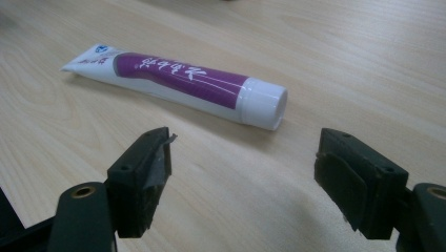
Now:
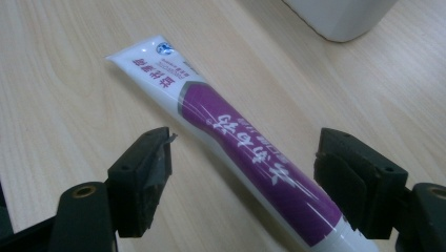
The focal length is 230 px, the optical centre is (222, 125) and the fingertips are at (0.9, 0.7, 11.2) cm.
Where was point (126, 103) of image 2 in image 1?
[84, 96]
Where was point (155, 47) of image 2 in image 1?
[94, 50]
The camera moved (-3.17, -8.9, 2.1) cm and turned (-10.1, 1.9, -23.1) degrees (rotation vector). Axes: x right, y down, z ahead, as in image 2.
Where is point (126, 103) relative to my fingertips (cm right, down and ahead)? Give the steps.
In image 1: (84, 96)
Lens distortion: small
Without the rotation = (84, 96) rotated by (10.1, -1.9, 23.1) degrees = (98, -5)
Disparity in y = -5 - 103 = -108 px
Pixels from centre = -5 - 125 = -130 px
Depth = (focal length · move down - pixels from centre · move ahead) / disparity = (230 · (-8.9) - (-130) · 2.1) / (-108) = (-2047 - (-273)) / (-108) = -1774 / (-108) = 16.4 cm
Right of the camera = (x - centre x) · depth / focal length = (126 - 222) · 16.4 / 230 = -6.8 cm
Down from the camera = (y - centre y) · depth / focal length = (103 - 125) · 16.4 / 230 = -1.6 cm
From the fingertips = (right, down, depth) - fingertips = (-6.8, -1.6, 16.4) - (0.9, 0.7, 11.2) = (-7.7, -2.3, 5.2) cm
Would the fingertips close on that exact spot? no
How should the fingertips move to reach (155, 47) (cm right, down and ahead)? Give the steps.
In image 1: (94, 50)
Lens distortion: small
Without the rotation = (94, 50) rotated by (10.1, -1.9, 23.1) degrees = (124, -52)
Disparity in y = -52 - 47 = -99 px
Pixels from centre = -52 - 125 = -177 px
Depth = (focal length · move down - pixels from centre · move ahead) / disparity = (230 · (-8.9) - (-177) · 2.1) / (-99) = (-2047 - (-371.7)) / (-99) = -1675.3 / (-99) = 16.9 cm
Right of the camera = (x - centre x) · depth / focal length = (155 - 222) · 16.9 / 230 = -4.9 cm
Down from the camera = (y - centre y) · depth / focal length = (47 - 125) · 16.9 / 230 = -5.7 cm
From the fingertips = (right, down, depth) - fingertips = (-4.9, -5.7, 16.9) - (0.9, 0.7, 11.2) = (-5.8, -6.4, 5.7) cm
Would the fingertips close on that exact spot? no
